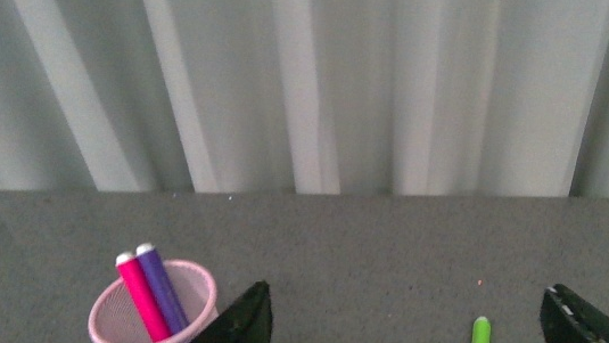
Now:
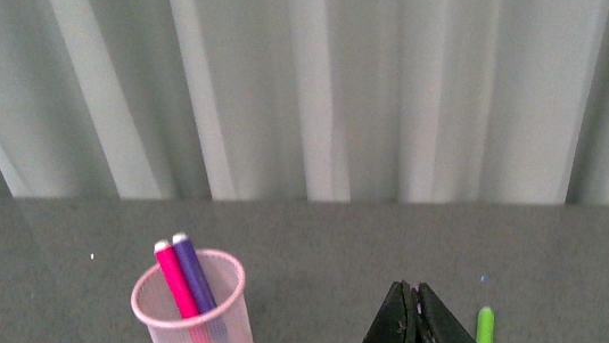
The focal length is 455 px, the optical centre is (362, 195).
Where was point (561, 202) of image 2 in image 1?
[565, 195]
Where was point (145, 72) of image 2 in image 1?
[116, 57]
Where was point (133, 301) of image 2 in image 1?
[91, 323]
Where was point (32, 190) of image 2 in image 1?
[1, 183]
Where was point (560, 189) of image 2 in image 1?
[564, 182]
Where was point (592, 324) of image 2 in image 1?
hidden
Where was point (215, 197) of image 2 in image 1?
[197, 190]
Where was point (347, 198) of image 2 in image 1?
[337, 191]
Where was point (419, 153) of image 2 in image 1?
[413, 144]
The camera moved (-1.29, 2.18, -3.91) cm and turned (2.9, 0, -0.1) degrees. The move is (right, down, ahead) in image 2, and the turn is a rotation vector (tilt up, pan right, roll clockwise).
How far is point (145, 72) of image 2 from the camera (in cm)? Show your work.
Same point in image 1: (116, 57)
Lens distortion: small
With the camera's turn undone = (116, 57) rotated by (-2.9, 0, 0.1) degrees = (120, 81)
Shift in x = 120 − 145 = -25 px
Pixels from centre = 120 − 362 = -242 px
Depth = (focal length × move right − pixels from centre × move ahead) ÷ shift = (455 × (-1.29) − (-242) × (-3.91)) ÷ (-25) = (-586.95 − 946.22) ÷ (-25) = -1533.17 ÷ (-25) = 61.3 cm
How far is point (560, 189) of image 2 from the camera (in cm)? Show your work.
Same point in image 1: (564, 182)
Lens distortion: small
With the camera's turn undone = (564, 182) rotated by (-2.9, 0, 0.1) degrees = (564, 205)
Shift in y = 205 − 189 = 16 px
Pixels from centre = 205 − 195 = 10 px
Depth = (focal length × move down − pixels from centre × move ahead) ÷ shift = (455 × 2.18 − 10 × (-3.91)) ÷ 16 = (991.9 − (-39.1)) ÷ 16 = 1031 ÷ 16 = 64.4 cm
